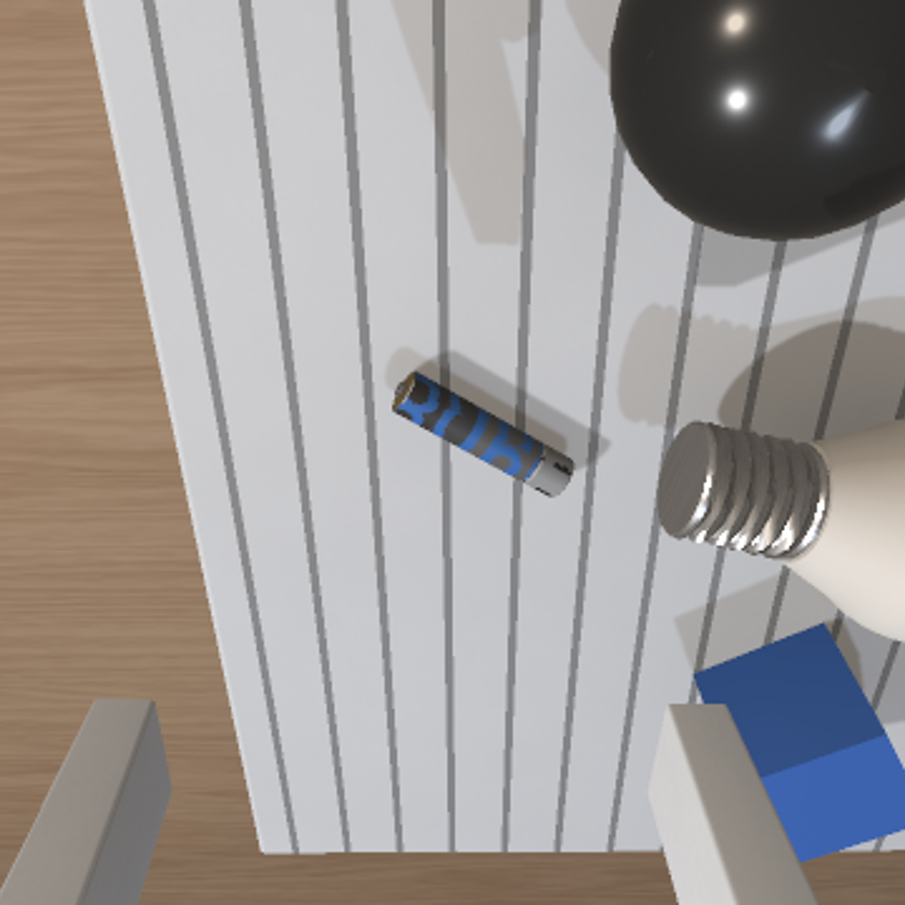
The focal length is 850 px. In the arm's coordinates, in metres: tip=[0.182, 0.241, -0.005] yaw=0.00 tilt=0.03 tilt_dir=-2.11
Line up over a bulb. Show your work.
Bulb: at (881, 519)
Where the gripper would land: (420, 434)
Offset right in the image: about 0.091 m
Offset up in the image: about 0.006 m, ignoring height (the point only appears below the landing spot because of the viewpoint)
Image right, in the arm's axes = (cos(yaw), sin(yaw)) = (cos(0.00), sin(0.00)) = (1.000, 0.000)
Image up, in the arm's axes = (-sin(yaw), cos(yaw)) = (0.000, 1.000)
Move = offset right * image right + offset up * image up = 0.091 * (1.000, 0.000) + 0.006 * (0.000, 1.000) = (0.091, 0.006) m
Target = tip + move = (0.182, 0.241) + (0.091, 0.006) = (0.273, 0.247) m
Distance to move = sqrt(0.091^2 + 0.006^2) = 0.091 m
Lined up before moving (within 0.02 m)? 0.091 >= 0.02, so no
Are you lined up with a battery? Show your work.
Battery: at (481, 433)
Where the gripper would land: (420, 434)
Offset right in the image: about 0.014 m
Offset up in the image: about 0.007 m
Image right, in the arm's axes = (cos(yaw), sin(yaw)) = (cos(0.00), sin(0.00)) = (1.000, 0.000)
Image up, in the arm's axes = (-sin(yaw), cos(yaw)) = (0.000, 1.000)
Move = offset right * image right + offset up * image up = 0.014 * (1.000, 0.000) + 0.007 * (0.000, 1.000) = (0.014, 0.007) m
Target = tip + move = (0.182, 0.241) + (0.014, 0.007) = (0.196, 0.248) m
Distance to move = sqrt(0.014^2 + 0.007^2) = 0.016 m
Lined up (within 0.02 m)? 0.016 < 0.02, so yes
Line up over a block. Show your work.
Block: at (815, 742)
Where the gripper would land: (420, 434)
Offset right in the image: about 0.098 m
Offset up in the image: about -0.065 m
Image right, in the arm's axes = (cos(yaw), sin(yaw)) = (cos(0.00), sin(0.00)) = (1.000, 0.000)
Image up, in the arm's axes = (-sin(yaw), cos(yaw)) = (0.000, 1.000)
Move = offset right * image right + offset up * image up = 0.098 * (1.000, 0.000) + (-0.065) * (0.000, 1.000) = (0.098, -0.065) m
Target = tip + move = (0.182, 0.241) + (0.098, -0.065) = (0.280, 0.176) m
Distance to move = sqrt(0.098^2 + (-0.065)^2) = 0.118 m
Lined up before moving (within 0.02 m)? 0.118 >= 0.02, so no
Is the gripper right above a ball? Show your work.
Ball: at (800, 104)
Where the gripper would land: (420, 434)
Offset right in the image: about 0.050 m
Offset up in the image: about 0.084 m
Image right, in the arm's axes = (cos(yaw), sin(yaw)) = (cos(0.00), sin(0.00)) = (1.000, 0.000)
Image up, in the arm's axes = (-sin(yaw), cos(yaw)) = (0.000, 1.000)
Move = offset right * image right + offset up * image up = 0.050 * (1.000, 0.000) + 0.084 * (0.000, 1.000) = (0.050, 0.084) m
Target = tip + move = (0.182, 0.241) + (0.050, 0.084) = (0.232, 0.325) m
Distance to move = sqrt(0.050^2 + 0.084^2) = 0.098 m
Lined up (within 0.02 m)? 0.098 >= 0.02, so no
